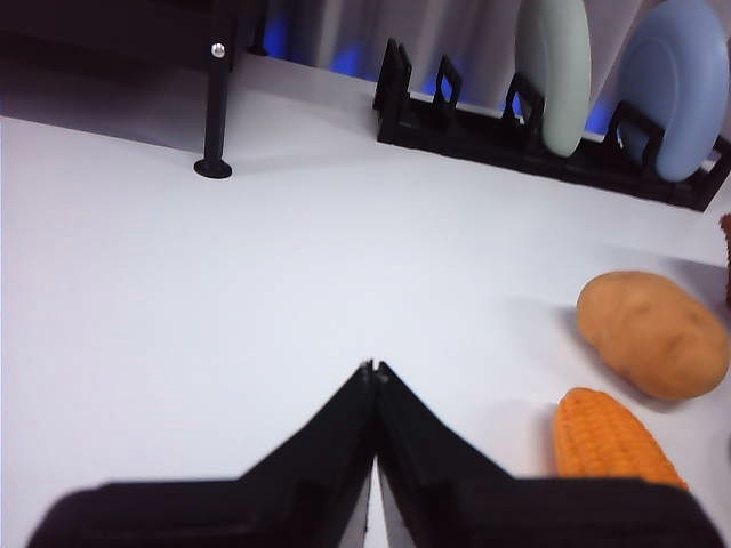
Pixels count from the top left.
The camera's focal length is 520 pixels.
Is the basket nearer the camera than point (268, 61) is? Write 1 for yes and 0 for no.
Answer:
I can't see the basket here.
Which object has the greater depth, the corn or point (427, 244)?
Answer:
point (427, 244)
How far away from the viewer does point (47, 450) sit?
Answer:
roughly 20.7 centimetres
